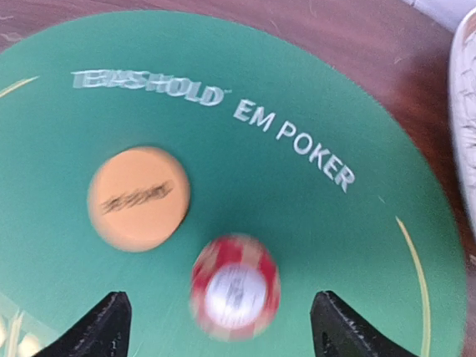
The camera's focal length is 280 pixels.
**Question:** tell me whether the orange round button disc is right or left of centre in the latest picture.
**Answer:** left

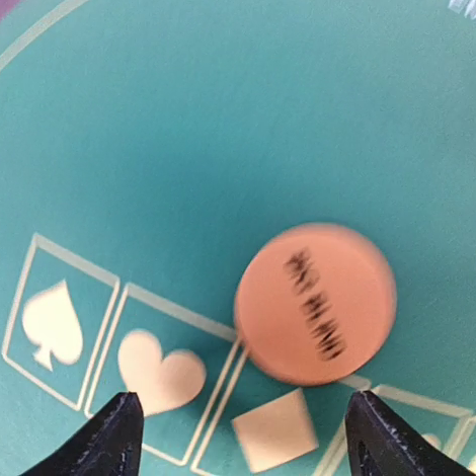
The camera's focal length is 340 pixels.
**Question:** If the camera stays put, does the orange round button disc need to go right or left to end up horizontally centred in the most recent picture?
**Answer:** left

